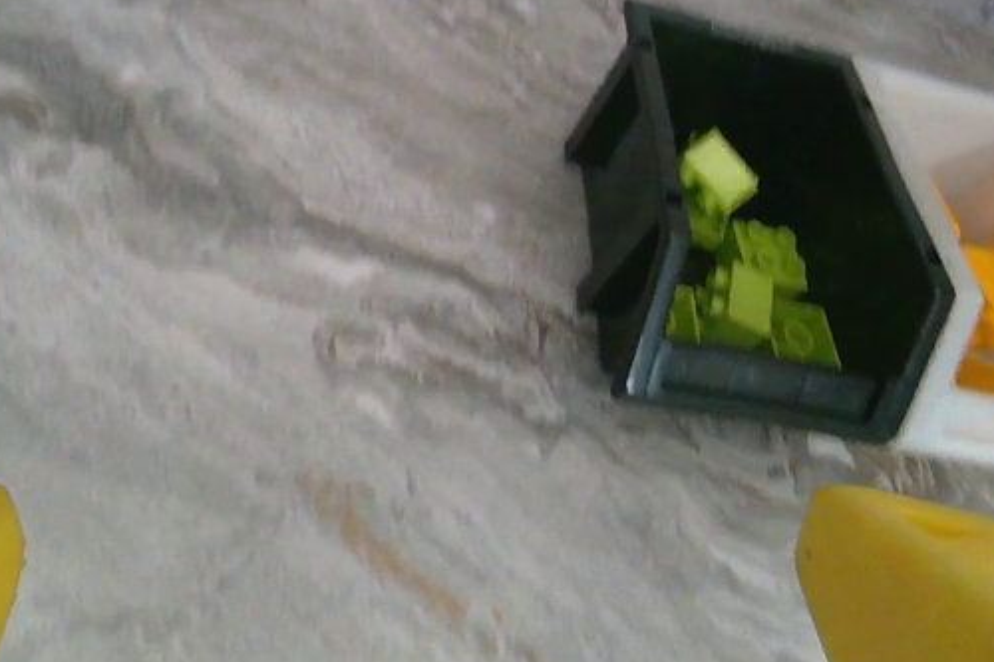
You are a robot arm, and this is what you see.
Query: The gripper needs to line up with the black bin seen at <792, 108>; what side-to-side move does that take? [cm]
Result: right 19 centimetres
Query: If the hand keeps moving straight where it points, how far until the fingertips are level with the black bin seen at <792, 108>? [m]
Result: 0.31 metres
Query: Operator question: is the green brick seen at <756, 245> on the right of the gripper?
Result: yes
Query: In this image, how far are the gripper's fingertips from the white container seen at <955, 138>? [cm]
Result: 43 centimetres
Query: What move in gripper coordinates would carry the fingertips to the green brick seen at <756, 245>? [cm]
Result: right 16 centimetres, down 9 centimetres, forward 26 centimetres
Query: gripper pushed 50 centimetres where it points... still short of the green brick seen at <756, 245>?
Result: no
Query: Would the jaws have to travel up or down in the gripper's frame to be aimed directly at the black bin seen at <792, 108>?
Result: down
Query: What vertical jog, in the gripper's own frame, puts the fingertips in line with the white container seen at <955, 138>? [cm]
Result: down 5 centimetres
